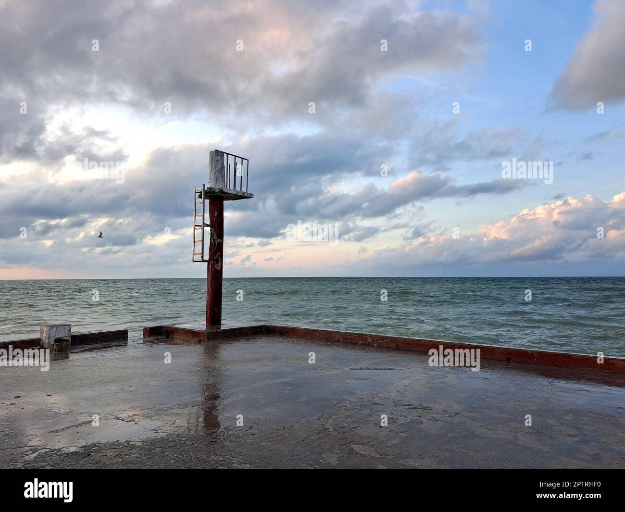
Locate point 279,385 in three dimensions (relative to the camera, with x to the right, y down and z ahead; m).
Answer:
(-0.47, 1.82, 6.14)

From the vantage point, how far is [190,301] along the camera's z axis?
4878cm

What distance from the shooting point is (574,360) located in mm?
7395

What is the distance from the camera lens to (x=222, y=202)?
11.3 m

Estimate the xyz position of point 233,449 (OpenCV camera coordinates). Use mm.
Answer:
(-681, 1668, 3758)

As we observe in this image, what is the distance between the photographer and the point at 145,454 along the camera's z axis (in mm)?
3629

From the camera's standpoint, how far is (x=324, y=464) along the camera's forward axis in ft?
11.5

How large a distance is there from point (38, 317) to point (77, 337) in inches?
800

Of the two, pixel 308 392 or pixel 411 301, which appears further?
pixel 411 301

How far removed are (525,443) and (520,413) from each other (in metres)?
0.99

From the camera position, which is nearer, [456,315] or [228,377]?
[228,377]

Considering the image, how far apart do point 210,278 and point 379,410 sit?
726 centimetres

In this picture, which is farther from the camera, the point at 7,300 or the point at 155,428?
the point at 7,300

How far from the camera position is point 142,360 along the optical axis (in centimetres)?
808

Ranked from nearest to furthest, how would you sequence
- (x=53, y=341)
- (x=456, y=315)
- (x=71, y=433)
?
1. (x=71, y=433)
2. (x=53, y=341)
3. (x=456, y=315)

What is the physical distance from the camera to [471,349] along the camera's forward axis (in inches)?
331

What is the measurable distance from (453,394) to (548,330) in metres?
19.2

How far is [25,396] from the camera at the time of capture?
17.9 feet

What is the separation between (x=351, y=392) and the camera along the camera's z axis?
19.1 ft

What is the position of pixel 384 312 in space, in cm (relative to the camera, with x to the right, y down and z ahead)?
(532, 420, 3231)

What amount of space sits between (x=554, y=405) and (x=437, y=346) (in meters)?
3.66

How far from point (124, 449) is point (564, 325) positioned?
25020 millimetres
